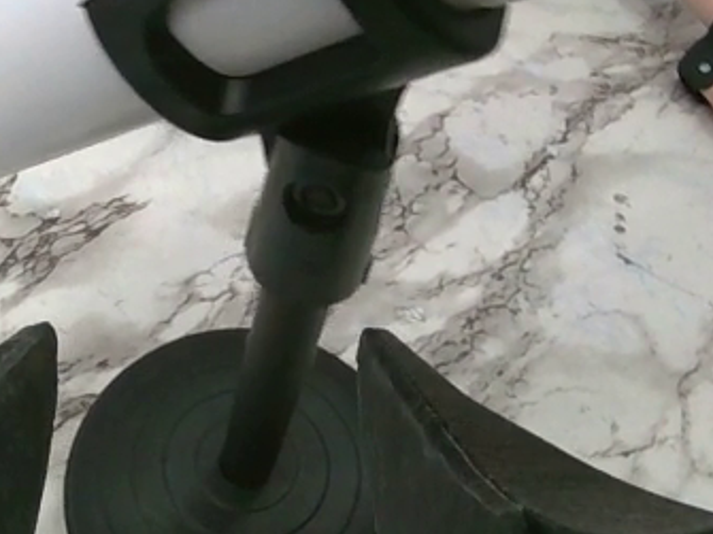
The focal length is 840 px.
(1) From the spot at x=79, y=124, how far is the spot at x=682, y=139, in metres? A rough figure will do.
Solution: About 0.35 m.
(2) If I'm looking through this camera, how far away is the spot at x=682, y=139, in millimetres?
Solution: 415 mm, roughly.
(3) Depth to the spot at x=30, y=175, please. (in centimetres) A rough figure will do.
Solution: I'd estimate 34 cm.
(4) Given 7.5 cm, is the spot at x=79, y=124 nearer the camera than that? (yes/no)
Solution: No.
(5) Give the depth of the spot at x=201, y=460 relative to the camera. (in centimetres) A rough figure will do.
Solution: 25 cm or so.
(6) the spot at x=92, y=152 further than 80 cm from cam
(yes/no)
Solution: No.
